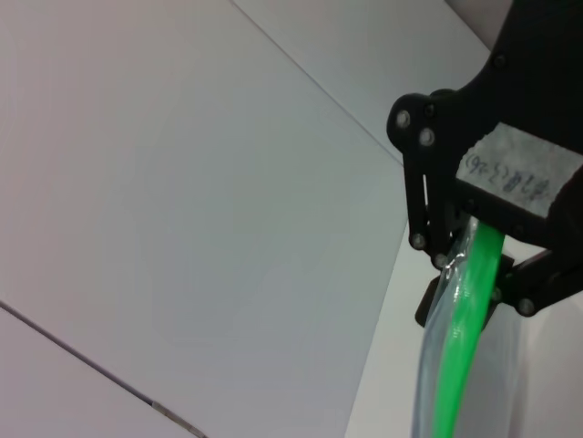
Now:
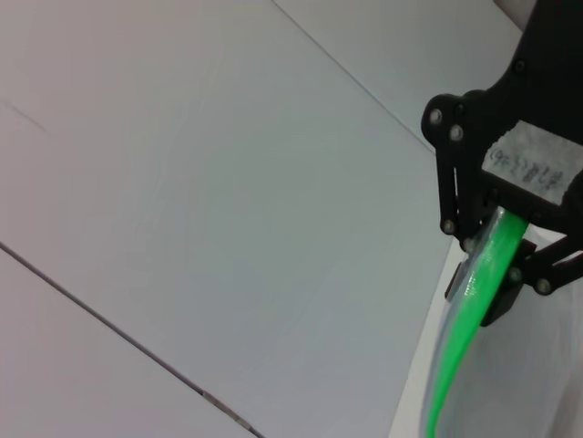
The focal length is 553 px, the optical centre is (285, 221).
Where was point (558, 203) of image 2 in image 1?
[544, 215]
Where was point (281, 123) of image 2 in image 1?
[226, 117]
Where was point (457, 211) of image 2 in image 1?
[428, 223]
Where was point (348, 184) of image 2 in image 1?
[297, 179]
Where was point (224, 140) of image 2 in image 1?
[166, 136]
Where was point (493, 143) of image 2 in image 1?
[469, 149]
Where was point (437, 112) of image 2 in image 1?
[405, 114]
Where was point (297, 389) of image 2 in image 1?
[251, 392]
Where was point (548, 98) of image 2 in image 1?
[532, 97]
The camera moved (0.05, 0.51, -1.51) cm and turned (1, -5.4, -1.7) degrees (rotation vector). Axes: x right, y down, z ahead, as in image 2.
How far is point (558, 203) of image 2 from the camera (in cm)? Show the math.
Match in image 1: (544, 215)
Lens distortion: small
With the camera's turn undone = (544, 215) rotated by (-1, 5.4, 1.7) degrees = (611, 233)
Shift in x = 611 - 558 = 53 px
Pixels from centre = 611 - 285 = 326 px
Depth = (focal length * move right - pixels from centre * move ahead) / shift = (553 * 0.05 - 326 * (-1.51)) / 53 = (27.65 - (-492.26)) / 53 = 519.91 / 53 = 9.8 cm
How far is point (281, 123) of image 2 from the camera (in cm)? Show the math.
Match in image 1: (226, 117)
Lens distortion: small
With the camera's turn undone = (226, 117) rotated by (-1, 5.4, 1.7) degrees = (281, 127)
Shift in y = 127 - 123 = 4 px, too small to triangulate
Estimated depth ≈ 48.1 cm
